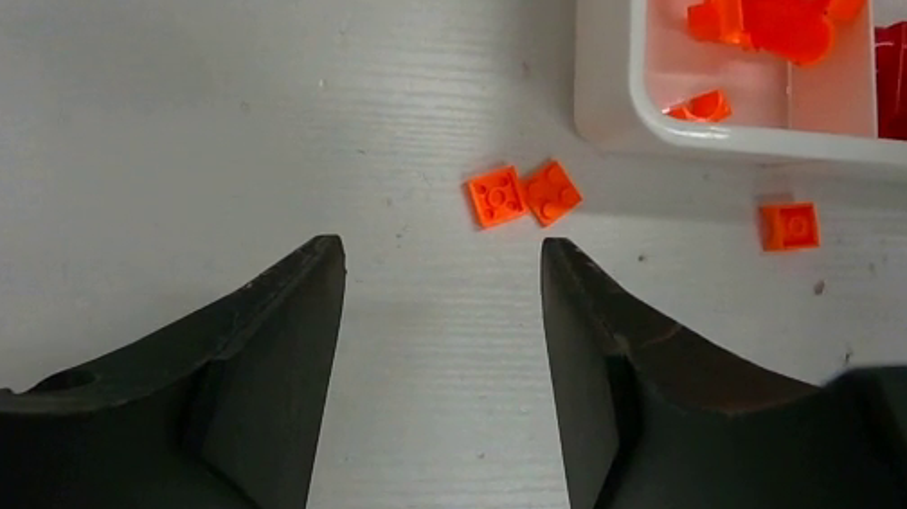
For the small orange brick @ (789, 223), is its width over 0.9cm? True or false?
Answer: True.
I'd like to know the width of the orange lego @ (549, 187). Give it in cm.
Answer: 1.6cm.
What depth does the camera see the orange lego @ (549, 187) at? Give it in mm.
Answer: 225mm.
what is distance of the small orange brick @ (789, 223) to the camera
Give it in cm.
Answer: 23.9cm.
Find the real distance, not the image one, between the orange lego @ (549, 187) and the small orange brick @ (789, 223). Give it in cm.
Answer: 8.5cm.
